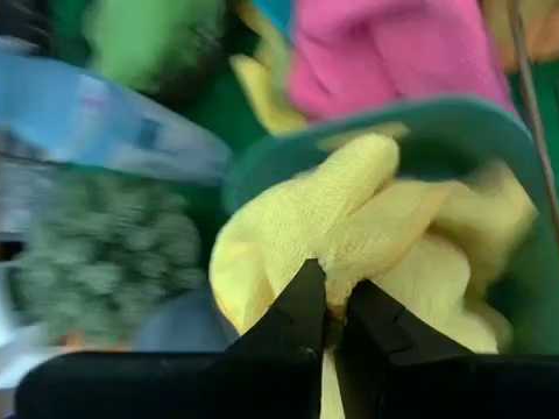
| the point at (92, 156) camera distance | 25 cm |
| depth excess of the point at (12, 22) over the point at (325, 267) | 34 cm |
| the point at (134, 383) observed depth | 4 cm |
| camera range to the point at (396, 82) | 28 cm |
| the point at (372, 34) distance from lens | 27 cm |
